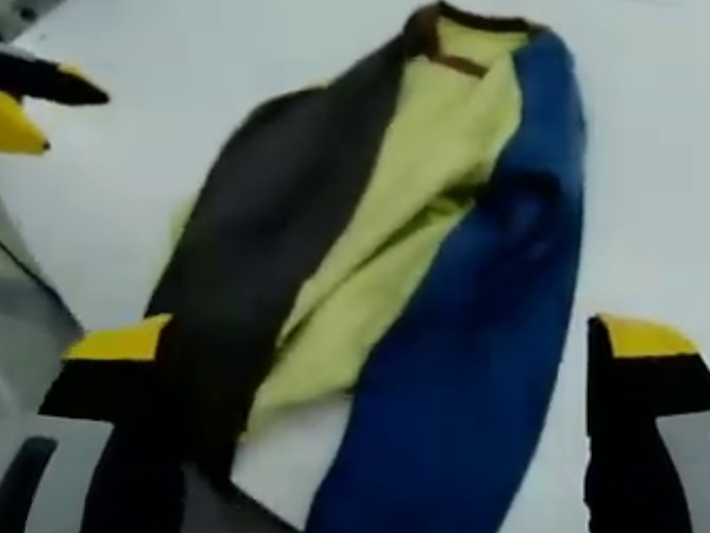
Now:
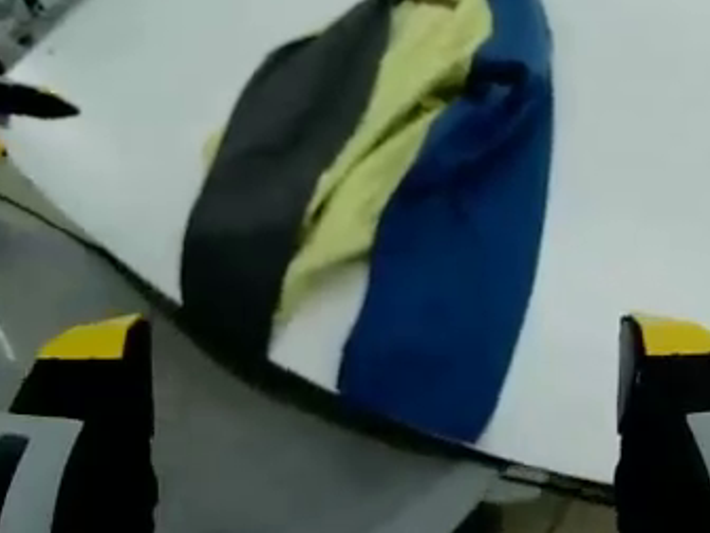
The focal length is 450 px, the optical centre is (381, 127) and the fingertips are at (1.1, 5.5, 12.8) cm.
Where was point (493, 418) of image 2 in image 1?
out of view
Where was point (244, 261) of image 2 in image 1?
[207, 376]
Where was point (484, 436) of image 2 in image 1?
out of view
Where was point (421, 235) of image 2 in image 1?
[418, 375]
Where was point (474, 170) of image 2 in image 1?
[487, 303]
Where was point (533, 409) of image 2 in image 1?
out of view
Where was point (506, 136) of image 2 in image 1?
[528, 265]
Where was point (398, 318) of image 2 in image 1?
[380, 470]
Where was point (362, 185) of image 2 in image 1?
[353, 304]
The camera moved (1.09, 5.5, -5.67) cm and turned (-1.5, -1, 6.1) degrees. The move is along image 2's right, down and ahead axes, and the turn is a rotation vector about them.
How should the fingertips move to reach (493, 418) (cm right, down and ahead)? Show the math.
In image 1: out of view, so can't triangulate
Depth ≈ 18.4 cm
Right of the camera ≈ 5.6 cm
Down from the camera ≈ 14.4 cm
Offset = (right, down, depth) − fingertips = (5.6, 14.4, 18.4) − (1.1, 5.5, 12.8) = (4.5, 8.9, 5.6) cm
Between the fingers? no
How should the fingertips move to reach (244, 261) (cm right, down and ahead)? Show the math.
In image 1: (207, 376)
Lens distortion: too large to triangulate
Depth ≈ 28.1 cm
Right of the camera ≈ -9.2 cm
Down from the camera ≈ 8.9 cm
Offset = (right, down, depth) − fingertips = (-9.2, 8.9, 28.1) − (1.1, 5.5, 12.8) = (-10.3, 3.4, 15.3) cm
Between the fingers? no
